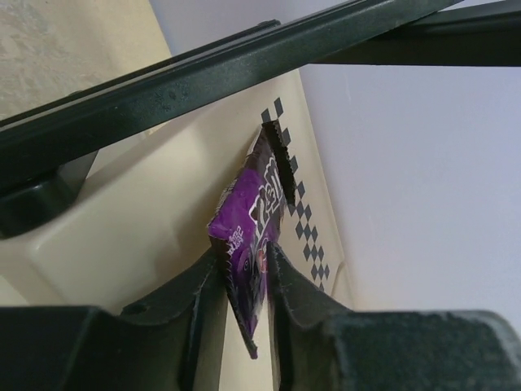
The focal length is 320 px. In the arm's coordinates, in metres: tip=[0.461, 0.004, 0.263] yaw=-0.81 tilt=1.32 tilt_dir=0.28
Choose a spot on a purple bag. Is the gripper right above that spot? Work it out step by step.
Purple bag: pixel (245, 223)
Going straight down, the gripper lands at: (248, 250)
Gap right in the picture ≈ -0.024 m
Gap up in the picture ≈ 0.010 m
Picture right, in the arm's axes = (cos(yaw), sin(yaw)) = (cos(-0.81), sin(-0.81)) = (0.689, -0.724)
Picture up, in the arm's axes = (-sin(yaw), cos(yaw)) = (0.724, 0.689)
Move = gap right × picture right + gap up × picture up = -0.024 × (0.689, -0.724) + 0.010 × (0.724, 0.689) = (-0.009, 0.024) m
Target = tip + move = (0.461, 0.004) + (-0.009, 0.024) = (0.452, 0.028) m
Distance to move = √((-0.009)² + 0.024²) = 0.026 m
Lined up (within 0.02 m)? 0.026 ≥ 0.02, so no
